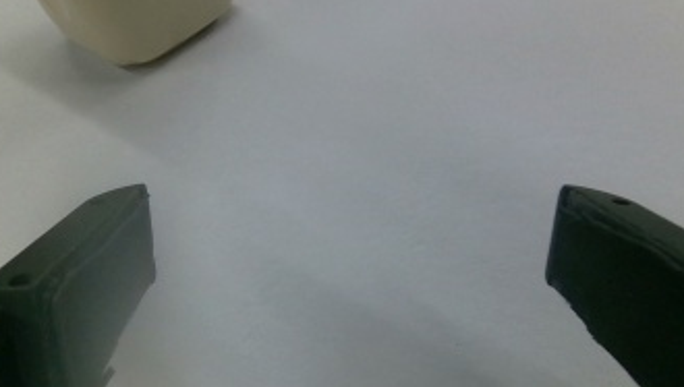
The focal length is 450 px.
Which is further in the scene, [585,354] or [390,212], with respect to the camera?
[390,212]

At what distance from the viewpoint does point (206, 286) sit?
0.145 m

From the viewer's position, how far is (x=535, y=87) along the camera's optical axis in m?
0.193

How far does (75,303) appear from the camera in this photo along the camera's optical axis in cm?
6.3

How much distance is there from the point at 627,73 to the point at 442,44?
3.03 inches

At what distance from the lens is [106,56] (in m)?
0.203

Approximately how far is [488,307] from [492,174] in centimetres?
5.1

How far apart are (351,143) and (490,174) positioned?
2.07 inches

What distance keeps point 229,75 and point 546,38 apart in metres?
0.149

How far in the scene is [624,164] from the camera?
0.548 feet

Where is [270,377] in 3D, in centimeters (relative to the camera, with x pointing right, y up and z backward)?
(-2.0, -5.2, -12.8)

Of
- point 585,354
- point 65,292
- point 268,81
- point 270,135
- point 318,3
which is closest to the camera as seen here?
point 65,292

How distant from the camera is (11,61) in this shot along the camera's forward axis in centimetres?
22.3

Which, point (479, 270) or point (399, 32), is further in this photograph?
point (399, 32)

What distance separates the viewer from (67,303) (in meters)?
0.061

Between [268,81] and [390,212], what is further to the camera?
[268,81]

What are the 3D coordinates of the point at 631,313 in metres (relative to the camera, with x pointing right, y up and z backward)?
(0.047, -0.019, -0.078)

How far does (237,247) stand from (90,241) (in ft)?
0.276

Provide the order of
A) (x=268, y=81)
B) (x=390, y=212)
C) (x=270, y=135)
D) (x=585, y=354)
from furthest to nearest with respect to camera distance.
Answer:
(x=268, y=81)
(x=270, y=135)
(x=390, y=212)
(x=585, y=354)

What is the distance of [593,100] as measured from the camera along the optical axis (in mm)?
187

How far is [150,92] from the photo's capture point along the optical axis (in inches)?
7.99

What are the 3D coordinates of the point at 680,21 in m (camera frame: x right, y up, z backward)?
(0.155, 0.080, -0.215)

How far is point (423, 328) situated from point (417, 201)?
0.147 feet
